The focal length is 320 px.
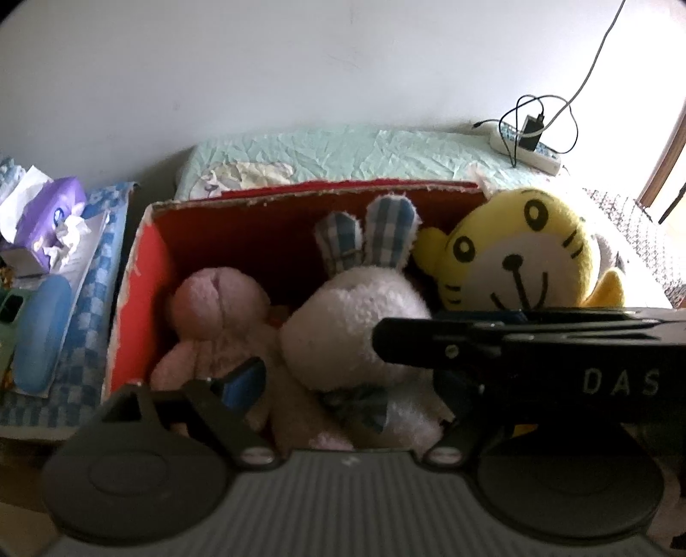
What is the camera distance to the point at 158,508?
40 millimetres

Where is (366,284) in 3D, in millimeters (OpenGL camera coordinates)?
(7, 1, -140)

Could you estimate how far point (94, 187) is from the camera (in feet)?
1.479

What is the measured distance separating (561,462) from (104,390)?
0.513 ft

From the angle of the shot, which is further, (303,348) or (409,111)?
(409,111)

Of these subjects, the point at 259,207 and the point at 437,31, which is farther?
the point at 437,31

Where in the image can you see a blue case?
(41, 330)

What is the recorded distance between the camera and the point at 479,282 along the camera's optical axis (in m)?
0.180

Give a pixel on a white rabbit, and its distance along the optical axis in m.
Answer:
[356, 317], 0.127 m

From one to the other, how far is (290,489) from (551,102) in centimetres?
86.0

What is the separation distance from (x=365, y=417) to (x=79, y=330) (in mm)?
321

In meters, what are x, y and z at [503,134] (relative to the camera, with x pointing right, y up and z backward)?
(0.312, 0.316, -0.551)

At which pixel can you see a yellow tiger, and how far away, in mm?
[515,257], 167 mm

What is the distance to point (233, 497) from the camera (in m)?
0.047

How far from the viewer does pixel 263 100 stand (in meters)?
0.458

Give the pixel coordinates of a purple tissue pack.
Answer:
[56, 210]

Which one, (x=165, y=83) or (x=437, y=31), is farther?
(x=437, y=31)

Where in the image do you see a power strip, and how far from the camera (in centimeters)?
[544, 162], 53.2 centimeters

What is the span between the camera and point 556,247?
154mm

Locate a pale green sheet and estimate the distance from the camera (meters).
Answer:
(343, 150), 0.485 meters

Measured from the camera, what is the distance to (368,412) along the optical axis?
0.423 ft

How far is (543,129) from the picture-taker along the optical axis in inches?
18.20

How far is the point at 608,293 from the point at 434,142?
19.23 inches
